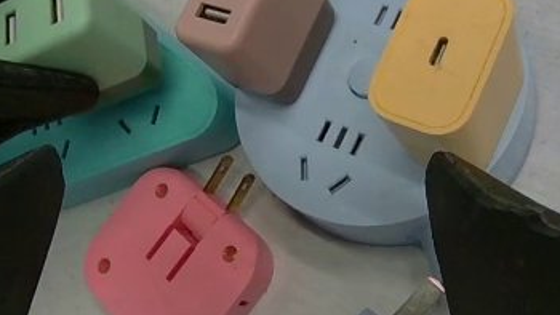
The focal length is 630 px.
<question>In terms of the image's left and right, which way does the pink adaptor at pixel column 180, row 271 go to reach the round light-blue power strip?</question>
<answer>right</answer>
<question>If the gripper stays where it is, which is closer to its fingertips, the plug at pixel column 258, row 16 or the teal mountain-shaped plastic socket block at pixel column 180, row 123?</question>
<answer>the plug</answer>
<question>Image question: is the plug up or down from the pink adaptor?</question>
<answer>up</answer>
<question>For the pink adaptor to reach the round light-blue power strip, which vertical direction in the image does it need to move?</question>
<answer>up</answer>
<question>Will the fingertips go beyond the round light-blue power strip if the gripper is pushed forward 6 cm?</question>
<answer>yes</answer>
